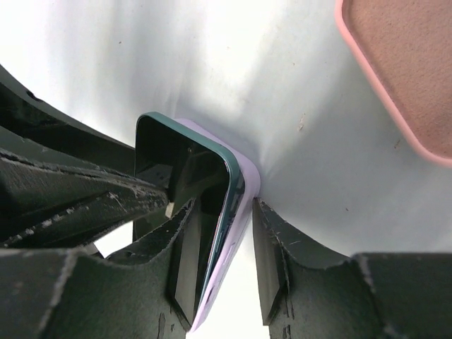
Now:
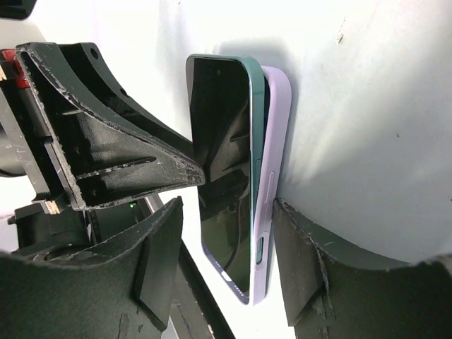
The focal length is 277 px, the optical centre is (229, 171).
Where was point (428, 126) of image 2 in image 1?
[369, 206]
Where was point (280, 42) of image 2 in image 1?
[243, 113]
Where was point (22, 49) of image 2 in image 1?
out of view
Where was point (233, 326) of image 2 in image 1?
out of view
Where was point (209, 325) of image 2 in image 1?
out of view
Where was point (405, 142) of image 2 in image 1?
[352, 215]
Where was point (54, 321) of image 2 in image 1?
on the gripper
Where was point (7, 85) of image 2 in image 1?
out of view
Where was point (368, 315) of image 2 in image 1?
on the gripper
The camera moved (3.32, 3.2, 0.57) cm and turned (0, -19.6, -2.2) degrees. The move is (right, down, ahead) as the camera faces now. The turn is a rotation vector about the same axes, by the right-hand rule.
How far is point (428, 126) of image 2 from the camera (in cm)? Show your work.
Same point in image 1: (369, 206)
Lens distortion: small
With the camera's turn undone = (369, 206) rotated by (0, 19.6, 2.2) degrees = (518, 225)
Parallax in y = 225 - 126 = 99 px
Pixels from centre = 225 - 171 = 54 px
Depth = (focal length * move down - pixels from centre * move ahead) / parallax = (277 * 3.2 - 54 * 0.57) / 99 = (886.4 - 30.78) / 99 = 855.62 / 99 = 8.6 cm
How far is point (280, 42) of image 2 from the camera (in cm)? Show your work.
Same point in image 1: (243, 113)
Lens distortion: small
With the camera's turn undone = (243, 113) rotated by (0, 19.6, 2.2) degrees = (346, 111)
Parallax in y = 111 - 42 = 69 px
Pixels from centre = 111 - 171 = -60 px
Depth = (focal length * move down - pixels from centre * move ahead) / parallax = (277 * 3.2 - (-60) * 0.57) / 69 = (886.4 - (-34.2)) / 69 = 920.6 / 69 = 13.3 cm
